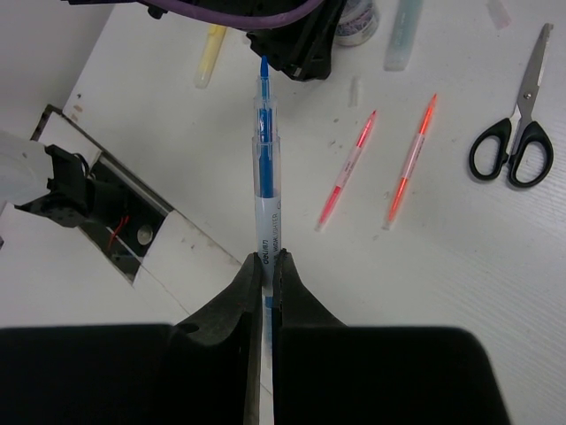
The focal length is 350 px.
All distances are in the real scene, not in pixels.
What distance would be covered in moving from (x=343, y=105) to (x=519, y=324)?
0.28 meters

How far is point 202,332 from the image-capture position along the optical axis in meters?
0.07

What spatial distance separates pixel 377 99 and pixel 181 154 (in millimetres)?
284

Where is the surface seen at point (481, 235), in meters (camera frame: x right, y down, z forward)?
(0.183, 0.019, 0.322)

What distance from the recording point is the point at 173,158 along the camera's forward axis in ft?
1.69

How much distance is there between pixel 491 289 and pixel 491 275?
13 millimetres

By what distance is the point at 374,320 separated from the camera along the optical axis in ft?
1.16

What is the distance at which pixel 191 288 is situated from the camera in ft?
1.52

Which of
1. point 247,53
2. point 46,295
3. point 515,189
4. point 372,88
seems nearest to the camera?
point 515,189

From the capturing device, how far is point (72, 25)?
2.121 feet

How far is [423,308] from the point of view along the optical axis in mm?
335

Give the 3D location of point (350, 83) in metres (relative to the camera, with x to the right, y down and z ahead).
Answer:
(0.077, -0.152, 0.405)

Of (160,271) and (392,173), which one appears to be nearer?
(392,173)

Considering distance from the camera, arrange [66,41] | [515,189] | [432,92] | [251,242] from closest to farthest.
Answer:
[515,189] → [432,92] → [251,242] → [66,41]

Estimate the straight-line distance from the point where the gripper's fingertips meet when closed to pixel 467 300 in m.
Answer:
0.25

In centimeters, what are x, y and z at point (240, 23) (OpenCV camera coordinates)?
(-3.4, -14.9, 27.1)

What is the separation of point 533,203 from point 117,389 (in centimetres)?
36.5

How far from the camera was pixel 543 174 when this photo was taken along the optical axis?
301mm

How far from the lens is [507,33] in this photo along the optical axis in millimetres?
337

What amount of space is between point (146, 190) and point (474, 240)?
1.457 feet

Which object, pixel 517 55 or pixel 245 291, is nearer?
pixel 245 291

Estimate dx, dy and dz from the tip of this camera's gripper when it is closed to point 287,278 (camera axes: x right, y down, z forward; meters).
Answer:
(0.006, 0.001, -0.039)

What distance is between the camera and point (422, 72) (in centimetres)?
36.9

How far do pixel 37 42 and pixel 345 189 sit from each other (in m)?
0.63

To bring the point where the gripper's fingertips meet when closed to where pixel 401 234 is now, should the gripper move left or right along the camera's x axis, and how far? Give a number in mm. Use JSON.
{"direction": "right", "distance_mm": 124}

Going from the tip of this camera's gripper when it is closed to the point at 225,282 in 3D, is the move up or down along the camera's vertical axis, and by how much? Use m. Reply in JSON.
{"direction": "down", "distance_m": 0.065}

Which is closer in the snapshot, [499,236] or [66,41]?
[499,236]
